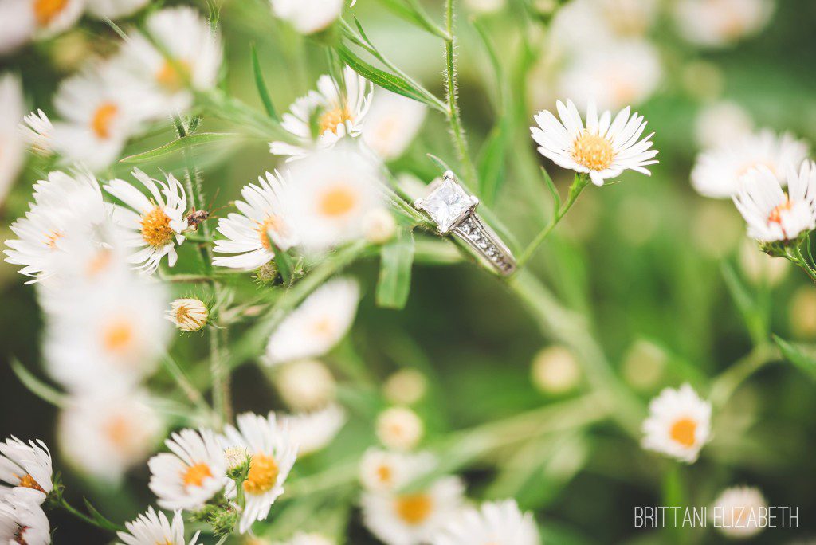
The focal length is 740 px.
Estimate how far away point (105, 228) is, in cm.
9.8
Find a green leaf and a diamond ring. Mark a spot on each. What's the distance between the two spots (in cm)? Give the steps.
Green leaf: at (181, 146), depth ≈ 9.7 cm
Diamond ring: at (464, 221), depth ≈ 10.0 cm
Gap in the image plane ≈ 3.9 cm
Depth gap = 10.0 − 9.7 = 0.3 cm
Straight-line distance = √(gap in the image plane² + depth gap²) = √(3.9² + 0.3²) = 3.9 cm
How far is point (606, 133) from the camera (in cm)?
10.2
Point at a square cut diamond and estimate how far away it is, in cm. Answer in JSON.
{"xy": [446, 202], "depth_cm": 9.9}
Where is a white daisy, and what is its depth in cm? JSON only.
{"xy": [594, 141], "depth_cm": 10.0}
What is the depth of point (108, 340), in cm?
10.1
